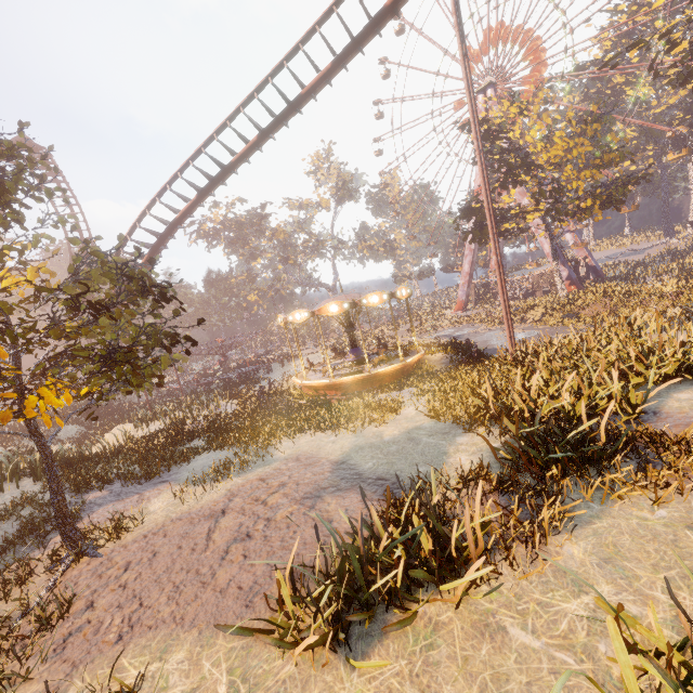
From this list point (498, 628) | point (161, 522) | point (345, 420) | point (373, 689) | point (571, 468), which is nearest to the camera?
point (373, 689)

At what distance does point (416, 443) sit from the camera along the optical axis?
332 inches

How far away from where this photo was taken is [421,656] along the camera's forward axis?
3561 mm

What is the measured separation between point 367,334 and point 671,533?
44484mm

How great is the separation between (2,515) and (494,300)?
5121cm

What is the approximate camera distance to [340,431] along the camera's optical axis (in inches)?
408

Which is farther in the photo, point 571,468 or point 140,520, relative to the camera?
point 140,520

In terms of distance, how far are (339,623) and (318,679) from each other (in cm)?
60

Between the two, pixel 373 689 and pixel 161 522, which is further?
pixel 161 522

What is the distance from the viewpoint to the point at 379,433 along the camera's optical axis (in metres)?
9.54

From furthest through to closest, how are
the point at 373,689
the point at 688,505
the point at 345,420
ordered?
the point at 345,420, the point at 688,505, the point at 373,689

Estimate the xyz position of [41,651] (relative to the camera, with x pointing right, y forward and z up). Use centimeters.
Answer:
(-382, 435, -382)

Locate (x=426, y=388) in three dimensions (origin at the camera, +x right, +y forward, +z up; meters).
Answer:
(2.96, 12.88, -1.55)

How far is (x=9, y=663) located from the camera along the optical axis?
14.9 ft

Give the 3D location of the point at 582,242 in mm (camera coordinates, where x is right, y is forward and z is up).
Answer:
(27570, 40562, 12232)

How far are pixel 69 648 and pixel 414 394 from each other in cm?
1041

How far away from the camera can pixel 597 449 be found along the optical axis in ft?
19.7

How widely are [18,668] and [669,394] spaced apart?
12534 mm

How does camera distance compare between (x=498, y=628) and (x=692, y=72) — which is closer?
(x=498, y=628)

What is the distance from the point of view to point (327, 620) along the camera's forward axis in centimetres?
395

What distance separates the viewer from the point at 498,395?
31.6ft

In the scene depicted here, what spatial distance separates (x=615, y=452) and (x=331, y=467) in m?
5.55

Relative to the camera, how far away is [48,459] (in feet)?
21.0
